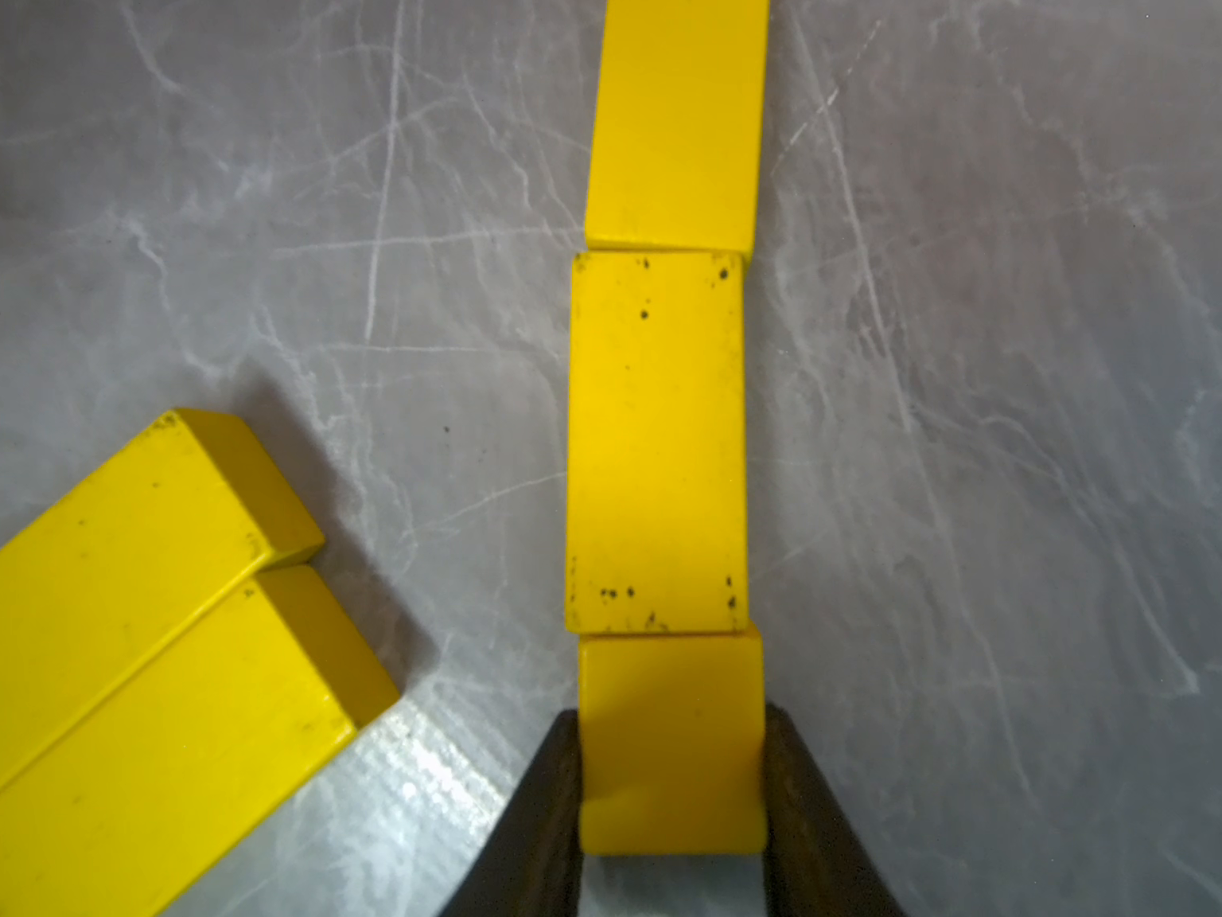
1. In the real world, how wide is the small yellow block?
The breadth of the small yellow block is about 1.2 in.
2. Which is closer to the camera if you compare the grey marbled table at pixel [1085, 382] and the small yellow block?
Comparing how far the grey marbled table and the small yellow block are from the camera, the nearer is the small yellow block.
